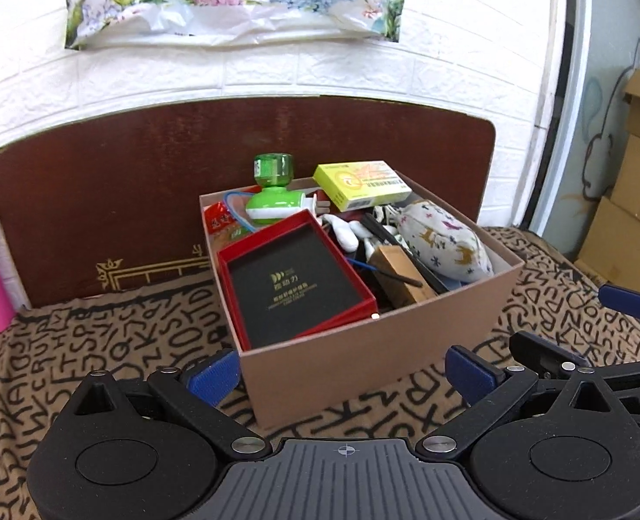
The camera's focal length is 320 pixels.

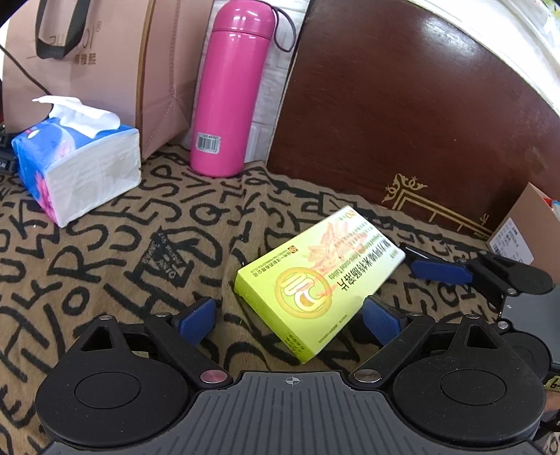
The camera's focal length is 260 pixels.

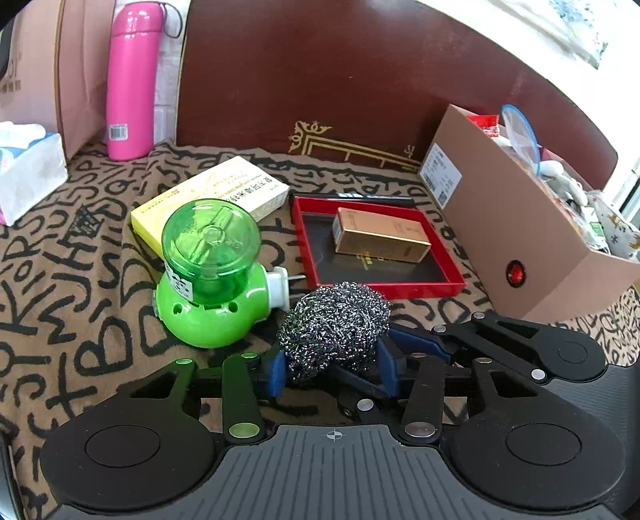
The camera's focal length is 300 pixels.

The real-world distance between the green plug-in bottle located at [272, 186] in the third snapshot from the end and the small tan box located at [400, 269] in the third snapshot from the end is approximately 172 mm.
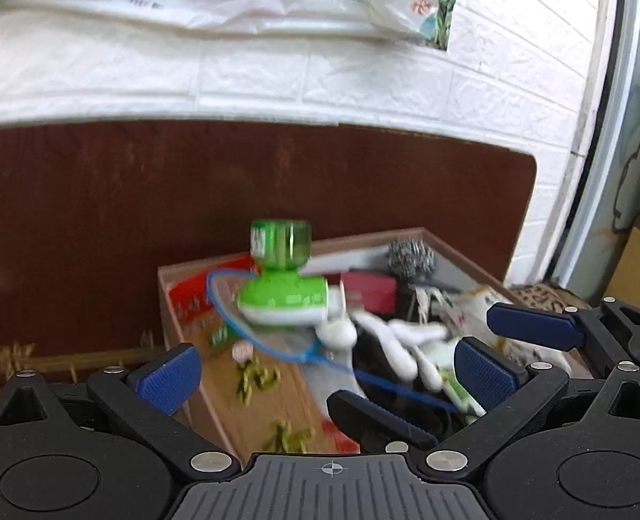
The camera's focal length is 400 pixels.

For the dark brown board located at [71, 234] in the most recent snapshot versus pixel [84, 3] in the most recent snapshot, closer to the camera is pixel [84, 3] in the most recent snapshot.
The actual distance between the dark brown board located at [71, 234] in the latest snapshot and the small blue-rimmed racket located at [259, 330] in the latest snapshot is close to 178 mm.
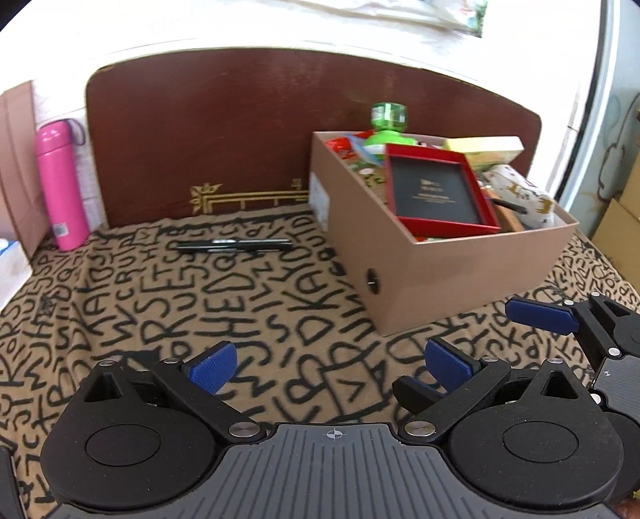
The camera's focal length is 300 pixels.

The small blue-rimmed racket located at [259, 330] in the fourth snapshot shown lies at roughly 284 mm from the camera.
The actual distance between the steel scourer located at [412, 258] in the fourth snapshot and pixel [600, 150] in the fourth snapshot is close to 644 mm.
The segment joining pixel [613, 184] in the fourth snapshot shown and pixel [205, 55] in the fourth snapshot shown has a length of 995 mm.
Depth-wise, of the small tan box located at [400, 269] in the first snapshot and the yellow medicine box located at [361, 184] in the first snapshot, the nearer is the small tan box.
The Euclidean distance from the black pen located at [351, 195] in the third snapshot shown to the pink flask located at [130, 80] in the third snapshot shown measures 290 mm.
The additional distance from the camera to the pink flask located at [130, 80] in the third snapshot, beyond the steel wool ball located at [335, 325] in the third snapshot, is 89 mm.
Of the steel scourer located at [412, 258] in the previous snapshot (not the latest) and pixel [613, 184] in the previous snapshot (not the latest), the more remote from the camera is pixel [613, 184] in the previous snapshot (not the latest).
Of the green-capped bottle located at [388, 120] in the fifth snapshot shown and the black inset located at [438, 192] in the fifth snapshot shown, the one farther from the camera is the green-capped bottle.
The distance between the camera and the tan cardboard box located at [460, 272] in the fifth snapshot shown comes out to 257 mm.
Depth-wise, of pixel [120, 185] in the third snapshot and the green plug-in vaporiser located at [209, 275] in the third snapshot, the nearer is the green plug-in vaporiser located at [209, 275] in the third snapshot.
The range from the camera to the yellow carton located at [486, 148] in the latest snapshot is 325 mm.
